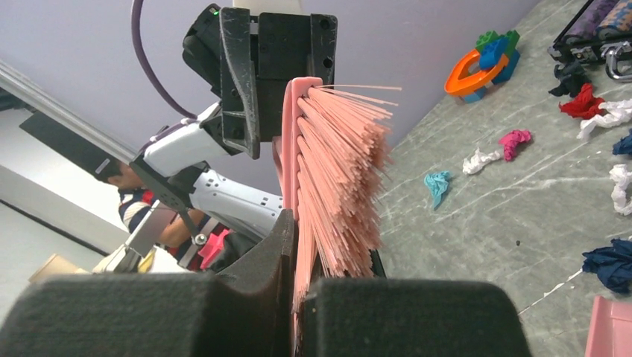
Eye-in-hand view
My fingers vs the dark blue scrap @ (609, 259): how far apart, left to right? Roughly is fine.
Estimate: 26 cm to the right.
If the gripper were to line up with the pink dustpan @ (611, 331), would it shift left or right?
I'd say right.
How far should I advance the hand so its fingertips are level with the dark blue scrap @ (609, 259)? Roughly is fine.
Around 5 cm forward.
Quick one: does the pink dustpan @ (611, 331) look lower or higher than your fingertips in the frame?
In the frame, the pink dustpan @ (611, 331) appears lower than the fingertips.
